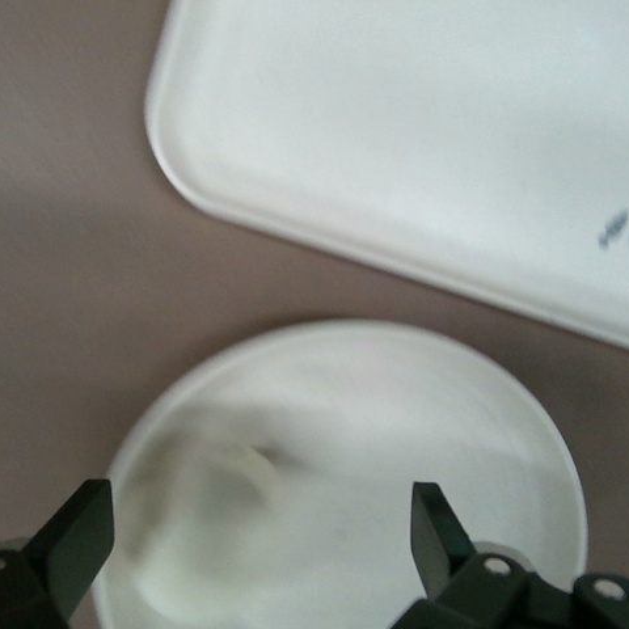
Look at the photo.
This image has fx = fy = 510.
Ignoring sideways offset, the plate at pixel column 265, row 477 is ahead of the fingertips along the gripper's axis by 1.7 in.
